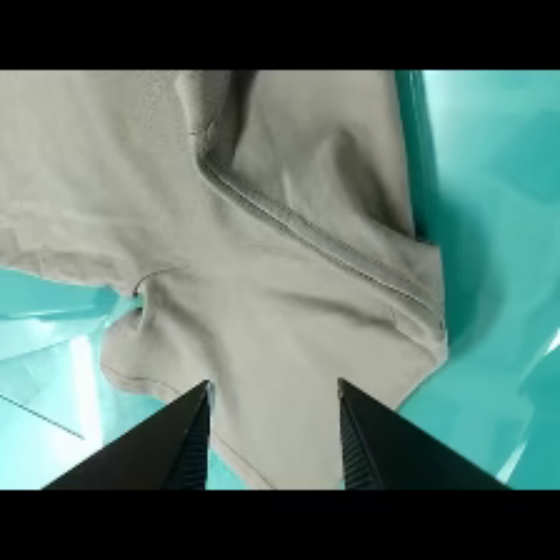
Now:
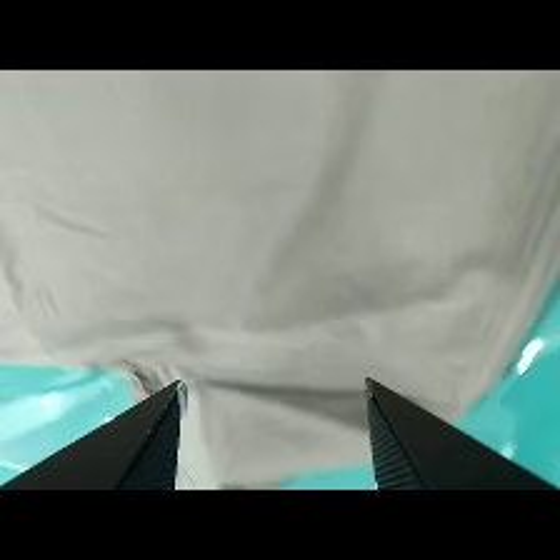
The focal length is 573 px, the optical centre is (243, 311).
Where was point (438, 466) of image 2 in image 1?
on the gripper
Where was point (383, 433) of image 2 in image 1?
on the gripper
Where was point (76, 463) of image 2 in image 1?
on the gripper
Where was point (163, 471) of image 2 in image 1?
on the gripper
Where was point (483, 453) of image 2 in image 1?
on the gripper
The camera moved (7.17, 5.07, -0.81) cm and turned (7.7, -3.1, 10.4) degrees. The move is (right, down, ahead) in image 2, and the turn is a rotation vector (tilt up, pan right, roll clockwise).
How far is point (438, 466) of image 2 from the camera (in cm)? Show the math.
In image 1: it moves with the camera, so can't triangulate
Depth ≈ 11.2 cm
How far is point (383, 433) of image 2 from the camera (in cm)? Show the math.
In image 1: it moves with the camera, so can't triangulate
Depth ≈ 14.4 cm
